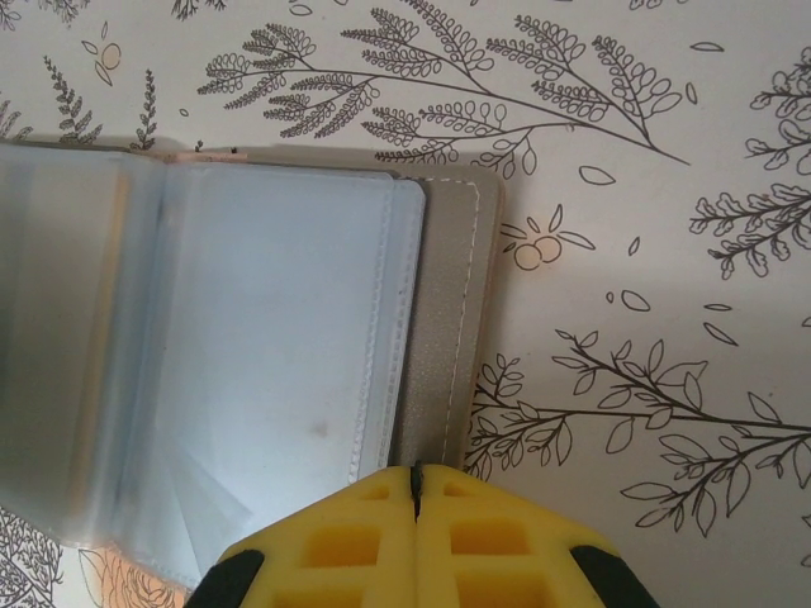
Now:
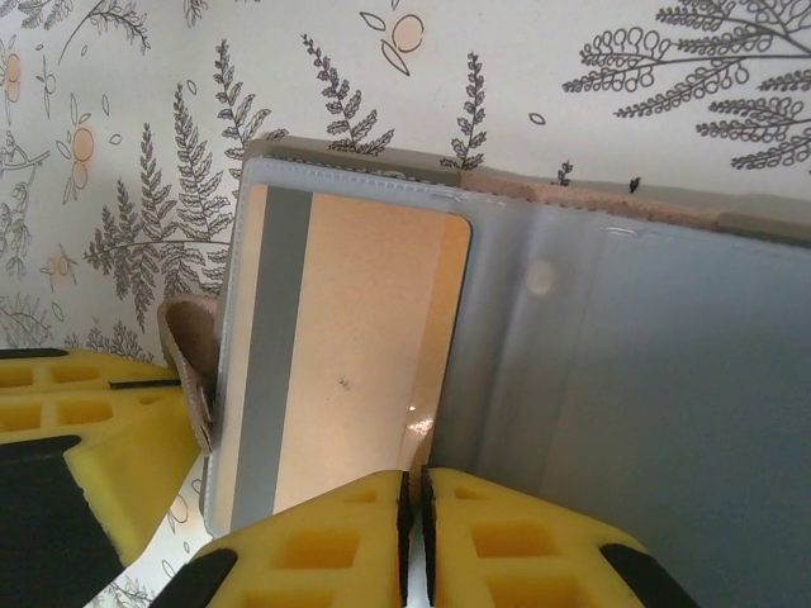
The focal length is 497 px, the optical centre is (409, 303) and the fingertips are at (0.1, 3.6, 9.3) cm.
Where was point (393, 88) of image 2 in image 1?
[101, 94]
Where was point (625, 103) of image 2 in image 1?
[228, 100]
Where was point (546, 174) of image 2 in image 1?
[189, 148]
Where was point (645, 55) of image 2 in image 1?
[238, 70]
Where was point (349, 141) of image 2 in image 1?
[73, 133]
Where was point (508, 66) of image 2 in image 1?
[168, 78]
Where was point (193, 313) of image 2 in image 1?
out of view
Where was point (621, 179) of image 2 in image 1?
[226, 146]
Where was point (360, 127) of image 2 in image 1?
[81, 123]
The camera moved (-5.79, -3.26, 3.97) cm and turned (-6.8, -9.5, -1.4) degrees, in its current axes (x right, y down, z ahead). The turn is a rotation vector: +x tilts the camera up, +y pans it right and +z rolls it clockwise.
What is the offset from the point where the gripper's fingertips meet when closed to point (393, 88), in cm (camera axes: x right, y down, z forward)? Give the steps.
In image 1: (101, 94)
Lens distortion: small
Without the rotation = (101, 94) rotated by (6.8, 9.5, 1.4) degrees = (197, 35)
Shift in x = 197 - 393 = -196 px
Pixels from centre = 197 - 409 = -212 px
Depth = (focal length × move right - pixels from centre × move ahead) / shift = (497 × (-5.79) - (-212) × 3.97) / (-196) = (-2877.63 - (-841.64)) / (-196) = -2035.99 / (-196) = 10.4 cm
Right of the camera = (x - centre x) × depth / focal length = (393 - 409) × 10.4 / 497 = -0.3 cm
Down from the camera = (y - centre y) × depth / focal length = (88 - 303) × 10.4 / 497 = -4.5 cm
Offset = (right, down, depth) - fingertips = (-0.3, -4.5, 10.4) - (0.1, 3.6, 9.3) = (-0.4, -8.1, 1.1) cm
Between the fingers? no
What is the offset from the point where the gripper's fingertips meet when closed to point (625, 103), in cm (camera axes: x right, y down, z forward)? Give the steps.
In image 1: (228, 100)
Lens distortion: small
Without the rotation = (228, 100) rotated by (6.8, 9.5, 1.4) degrees = (315, 35)
Shift in x = 315 - 625 = -310 px
Pixels from centre = 315 - 409 = -94 px
Depth = (focal length × move right - pixels from centre × move ahead) / shift = (497 × (-5.79) - (-94) × 3.97) / (-310) = (-2877.63 - (-373.18)) / (-310) = -2504.45 / (-310) = 8.1 cm
Right of the camera = (x - centre x) × depth / focal length = (625 - 409) × 8.1 / 497 = 3.5 cm
Down from the camera = (y - centre y) × depth / focal length = (103 - 303) × 8.1 / 497 = -3.3 cm
Offset = (right, down, depth) - fingertips = (3.5, -3.3, 8.1) - (0.1, 3.6, 9.3) = (3.4, -6.9, -1.2) cm
Between the fingers? no
